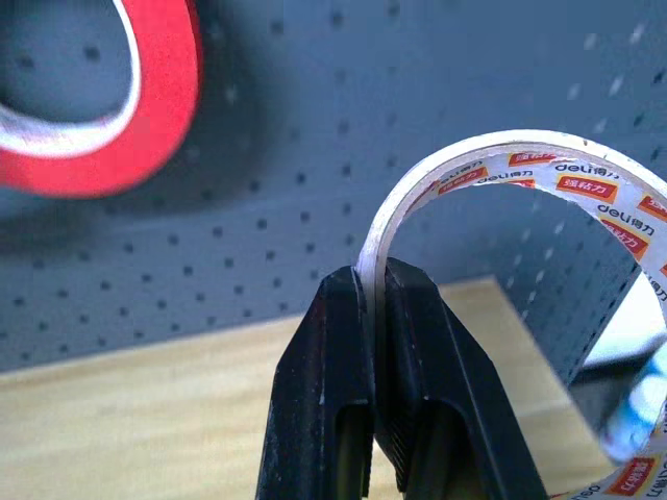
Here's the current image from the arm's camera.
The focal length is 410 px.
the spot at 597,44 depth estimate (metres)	0.214
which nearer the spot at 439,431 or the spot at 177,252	spot at 439,431
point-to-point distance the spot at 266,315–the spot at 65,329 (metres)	0.127
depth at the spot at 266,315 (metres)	0.287
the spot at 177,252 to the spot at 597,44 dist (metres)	0.255
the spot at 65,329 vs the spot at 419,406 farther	spot at 65,329
